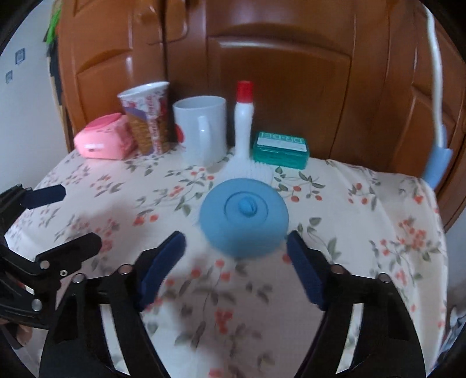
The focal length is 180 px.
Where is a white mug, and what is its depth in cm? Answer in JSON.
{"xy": [201, 116], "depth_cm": 22.4}
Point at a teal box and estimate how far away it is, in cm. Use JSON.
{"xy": [272, 149], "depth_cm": 26.4}
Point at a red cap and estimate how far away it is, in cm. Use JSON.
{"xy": [245, 87], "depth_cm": 21.1}
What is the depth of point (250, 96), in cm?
22.2
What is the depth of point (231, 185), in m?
0.202
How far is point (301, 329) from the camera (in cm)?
10.9
